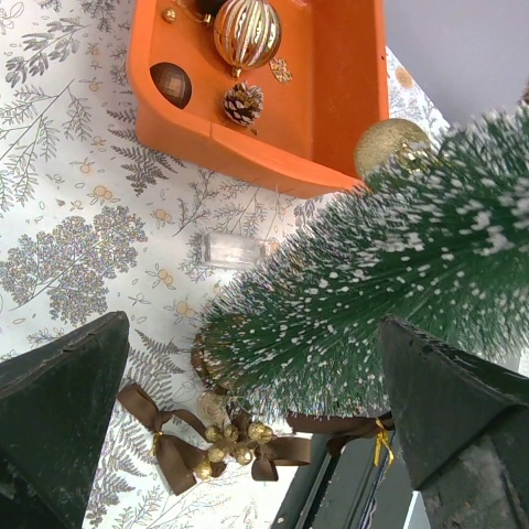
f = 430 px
Q1. open gripper how much for the pine cone at column 244, row 104 (cm)?
A1. 4.0 cm

Q2. distance from the orange tray at column 312, row 123 to the tree at column 476, row 241 (cm)?
A2. 45.3 cm

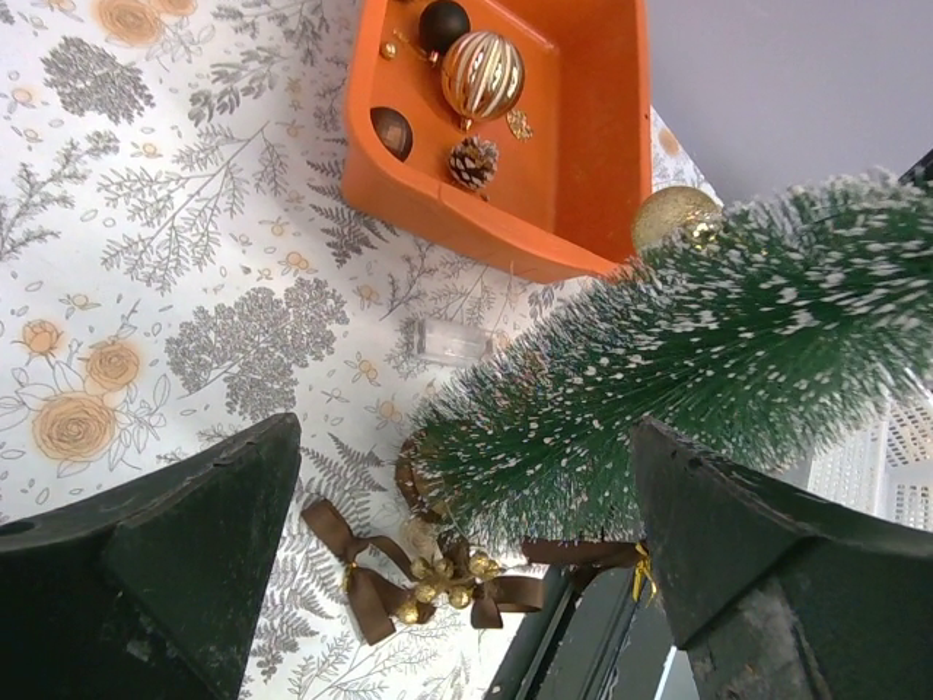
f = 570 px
Q3. distance from the gold ball at column 458, row 597 to the tree at column 766, row 341 (cm)?
A3. 28.9 cm

